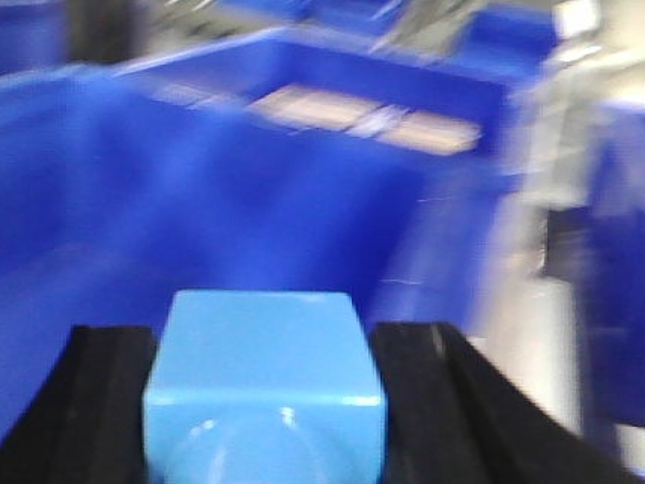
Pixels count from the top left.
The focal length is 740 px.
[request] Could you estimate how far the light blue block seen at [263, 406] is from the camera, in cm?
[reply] I'd estimate 9.3 cm.
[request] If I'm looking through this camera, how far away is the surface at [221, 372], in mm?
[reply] 95 mm, roughly.
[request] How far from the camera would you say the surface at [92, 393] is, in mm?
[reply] Roughly 91 mm from the viewpoint.
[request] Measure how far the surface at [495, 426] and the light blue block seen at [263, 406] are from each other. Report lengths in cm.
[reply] I'd say 2.7 cm.
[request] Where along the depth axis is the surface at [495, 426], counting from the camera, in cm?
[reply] Estimated at 8.6 cm.
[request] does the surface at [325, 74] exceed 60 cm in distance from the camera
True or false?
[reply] true
